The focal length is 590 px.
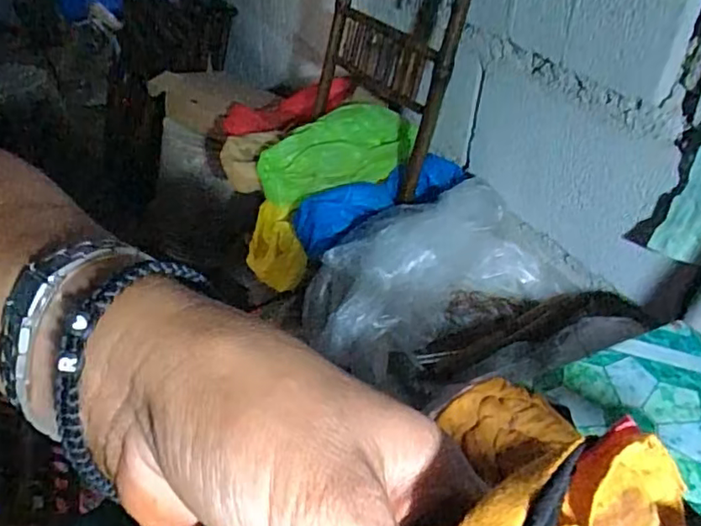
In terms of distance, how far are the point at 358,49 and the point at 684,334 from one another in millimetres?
627

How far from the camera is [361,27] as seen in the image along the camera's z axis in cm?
90.0

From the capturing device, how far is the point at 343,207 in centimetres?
83.8

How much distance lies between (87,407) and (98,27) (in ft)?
8.947

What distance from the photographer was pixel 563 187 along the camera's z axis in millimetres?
770

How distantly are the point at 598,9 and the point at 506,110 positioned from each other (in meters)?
0.210

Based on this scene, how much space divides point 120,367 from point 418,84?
0.777m

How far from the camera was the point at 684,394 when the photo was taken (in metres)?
0.489

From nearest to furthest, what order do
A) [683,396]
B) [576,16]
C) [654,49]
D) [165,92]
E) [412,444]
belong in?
[412,444] → [683,396] → [654,49] → [576,16] → [165,92]

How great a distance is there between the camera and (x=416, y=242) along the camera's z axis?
2.280 feet

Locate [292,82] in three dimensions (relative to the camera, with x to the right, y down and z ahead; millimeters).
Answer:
(-149, -458, 1488)

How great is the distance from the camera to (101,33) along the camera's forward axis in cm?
247.2

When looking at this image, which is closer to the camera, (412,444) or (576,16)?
(412,444)

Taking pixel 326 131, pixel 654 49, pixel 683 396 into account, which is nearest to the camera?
pixel 683 396

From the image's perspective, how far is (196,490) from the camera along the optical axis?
0.415 feet

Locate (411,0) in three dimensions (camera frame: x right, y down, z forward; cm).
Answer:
(9.9, -42.8, 95.3)

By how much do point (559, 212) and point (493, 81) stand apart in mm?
212

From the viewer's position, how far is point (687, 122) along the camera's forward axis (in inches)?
23.83

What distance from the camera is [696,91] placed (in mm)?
590

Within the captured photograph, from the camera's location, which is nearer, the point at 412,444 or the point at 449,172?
the point at 412,444

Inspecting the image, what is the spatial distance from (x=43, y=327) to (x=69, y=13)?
2.750 metres

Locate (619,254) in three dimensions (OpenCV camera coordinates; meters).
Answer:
(0.324, -0.011, 0.707)

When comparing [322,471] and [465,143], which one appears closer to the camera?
[322,471]
